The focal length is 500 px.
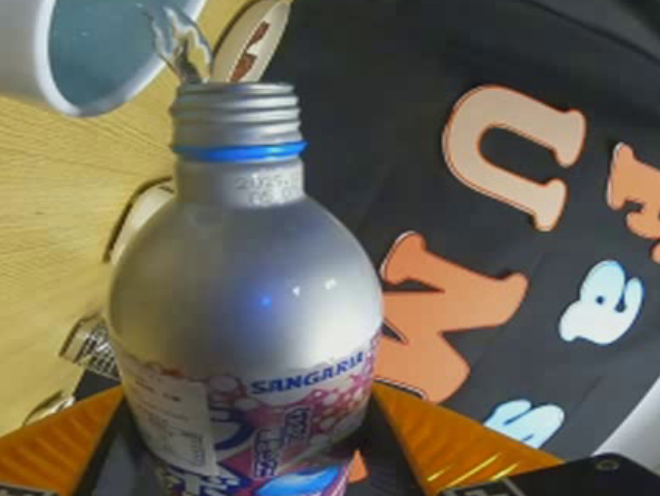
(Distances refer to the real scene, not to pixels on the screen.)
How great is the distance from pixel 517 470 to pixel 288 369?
6.1 centimetres

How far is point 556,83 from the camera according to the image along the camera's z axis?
0.797m

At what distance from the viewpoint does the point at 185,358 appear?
99 millimetres

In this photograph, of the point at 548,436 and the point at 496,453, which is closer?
the point at 496,453

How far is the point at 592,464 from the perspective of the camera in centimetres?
8.8

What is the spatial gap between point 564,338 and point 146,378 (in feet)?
3.092

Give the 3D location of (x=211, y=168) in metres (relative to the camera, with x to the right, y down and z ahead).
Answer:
(-0.024, -0.019, 0.100)

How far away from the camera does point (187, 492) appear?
0.126 metres

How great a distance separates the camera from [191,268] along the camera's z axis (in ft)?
0.327

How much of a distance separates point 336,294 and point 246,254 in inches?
0.86

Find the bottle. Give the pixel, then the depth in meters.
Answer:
(246, 314), 0.098 meters

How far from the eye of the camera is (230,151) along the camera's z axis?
9.8 centimetres

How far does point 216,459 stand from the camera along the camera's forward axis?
113 mm

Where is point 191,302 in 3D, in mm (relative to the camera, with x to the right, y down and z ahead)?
(-27, 13, 98)

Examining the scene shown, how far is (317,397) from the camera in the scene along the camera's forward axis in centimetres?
10.9

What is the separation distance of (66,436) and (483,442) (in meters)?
0.104
